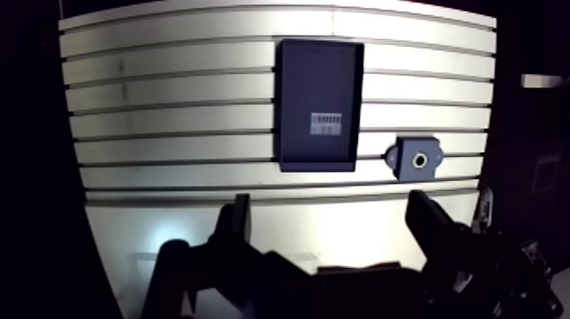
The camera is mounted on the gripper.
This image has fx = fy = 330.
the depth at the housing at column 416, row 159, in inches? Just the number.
21.3
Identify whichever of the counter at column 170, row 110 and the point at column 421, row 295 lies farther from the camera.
counter at column 170, row 110
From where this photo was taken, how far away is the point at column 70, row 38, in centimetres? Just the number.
45.4
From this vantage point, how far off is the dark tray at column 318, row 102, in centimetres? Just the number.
50.9
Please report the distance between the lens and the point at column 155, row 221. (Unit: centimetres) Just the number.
56.6
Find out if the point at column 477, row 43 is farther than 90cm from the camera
No
